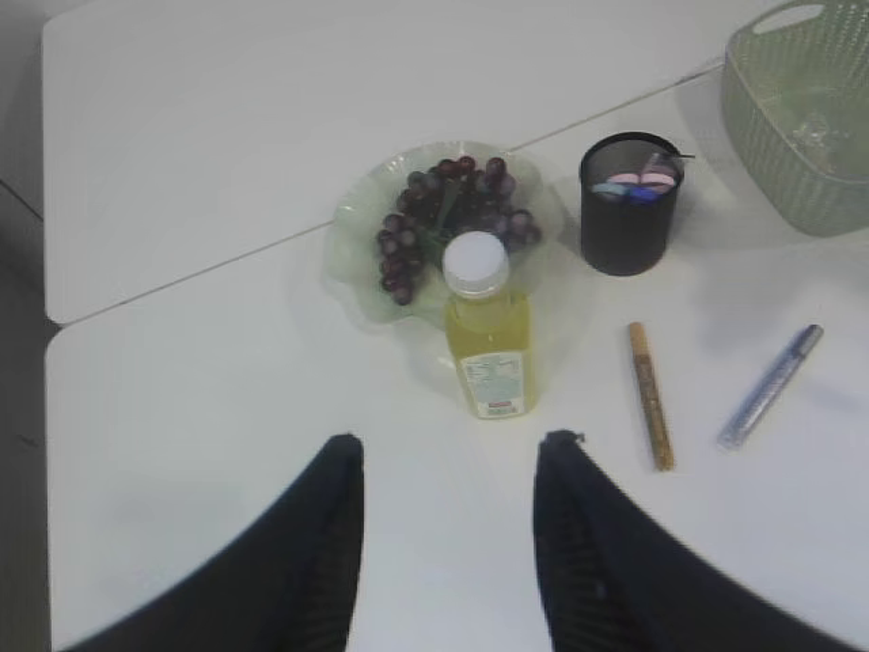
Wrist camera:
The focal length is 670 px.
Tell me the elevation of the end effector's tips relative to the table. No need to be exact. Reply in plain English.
The drop is 42 cm.
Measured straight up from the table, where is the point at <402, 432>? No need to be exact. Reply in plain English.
Its height is 0 cm.
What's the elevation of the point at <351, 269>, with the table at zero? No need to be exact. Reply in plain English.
It's 4 cm up.
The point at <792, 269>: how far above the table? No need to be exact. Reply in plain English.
Its height is 0 cm.
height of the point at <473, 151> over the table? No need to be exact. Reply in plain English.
Its height is 5 cm.
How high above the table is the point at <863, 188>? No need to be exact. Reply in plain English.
Its height is 8 cm.
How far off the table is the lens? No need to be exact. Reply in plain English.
It's 54 cm up.
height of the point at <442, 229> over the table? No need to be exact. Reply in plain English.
Its height is 5 cm.
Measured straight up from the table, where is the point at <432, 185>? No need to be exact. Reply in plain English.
Its height is 6 cm.
